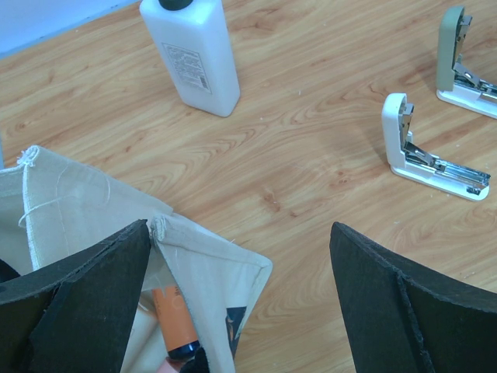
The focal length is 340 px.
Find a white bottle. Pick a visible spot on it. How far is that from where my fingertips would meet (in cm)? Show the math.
Where the fingertips would meet: pixel (239, 229), depth: about 14.9 cm
White bottle: pixel (186, 25), depth: about 31.6 cm
Ahead = object depth - fingertip depth = 31.6 - 14.9 = 16.7 cm
Right of the fingertips: about -5.1 cm
Down from the fingertips: about -17.3 cm
Straight-line distance = sqrt(ahead^2 + right^2 + down^2) = sqrt(16.7^2 + (-5.1)^2 + (-17.3)^2) = 24.6 cm
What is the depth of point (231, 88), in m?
0.426
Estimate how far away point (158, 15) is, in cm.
32.1
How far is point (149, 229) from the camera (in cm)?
14.6
